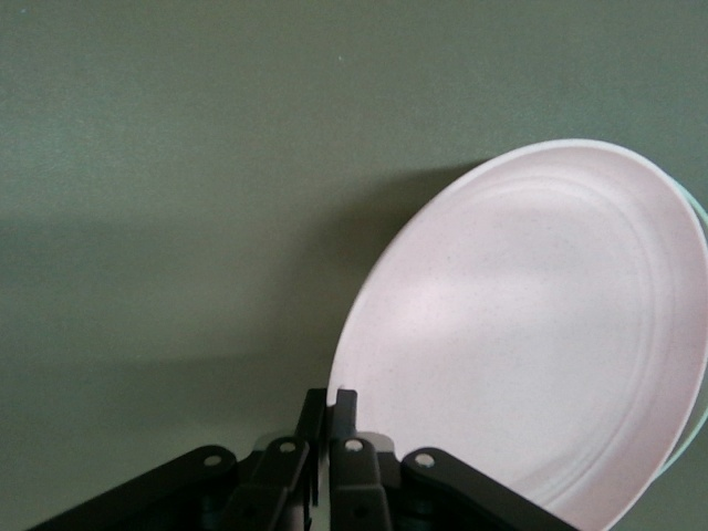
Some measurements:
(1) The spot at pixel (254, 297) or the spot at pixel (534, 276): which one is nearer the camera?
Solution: spot at pixel (534, 276)
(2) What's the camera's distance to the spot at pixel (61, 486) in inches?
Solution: 8.4
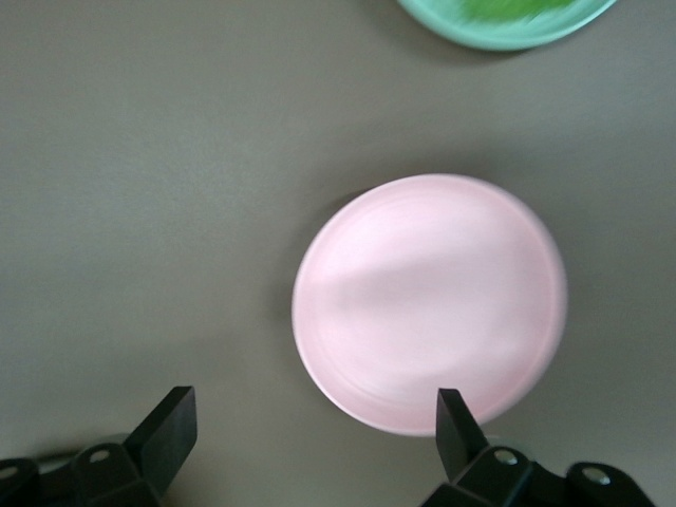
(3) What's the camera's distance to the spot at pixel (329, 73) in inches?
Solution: 11.4
